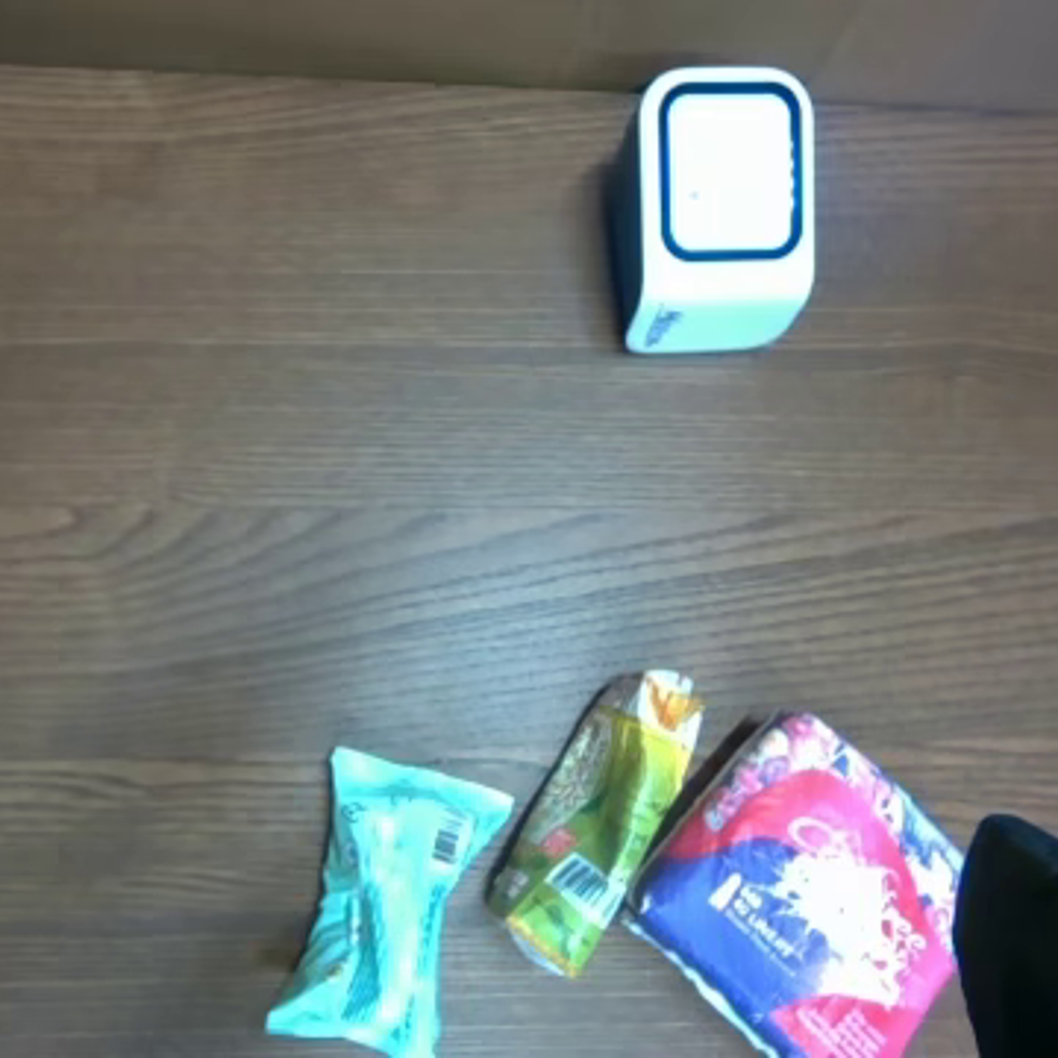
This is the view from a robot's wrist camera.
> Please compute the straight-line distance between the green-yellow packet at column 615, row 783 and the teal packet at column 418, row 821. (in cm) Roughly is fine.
roughly 9 cm
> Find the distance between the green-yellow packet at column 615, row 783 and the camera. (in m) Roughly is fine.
roughly 0.42 m
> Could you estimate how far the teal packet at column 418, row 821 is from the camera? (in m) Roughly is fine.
roughly 0.43 m
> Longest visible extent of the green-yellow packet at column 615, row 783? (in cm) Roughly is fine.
roughly 14 cm
